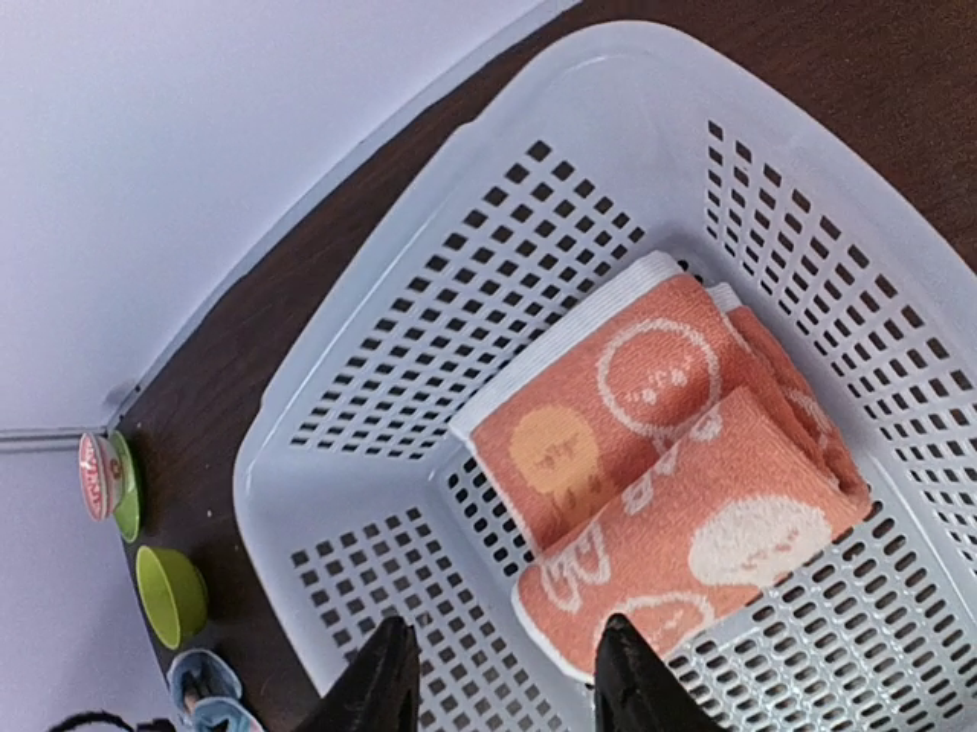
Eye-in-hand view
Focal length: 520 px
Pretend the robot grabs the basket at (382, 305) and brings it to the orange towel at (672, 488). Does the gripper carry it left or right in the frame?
right

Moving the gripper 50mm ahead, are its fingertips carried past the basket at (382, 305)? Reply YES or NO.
NO

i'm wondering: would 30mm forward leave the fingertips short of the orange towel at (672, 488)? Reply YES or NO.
YES

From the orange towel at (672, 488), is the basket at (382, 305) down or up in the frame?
up

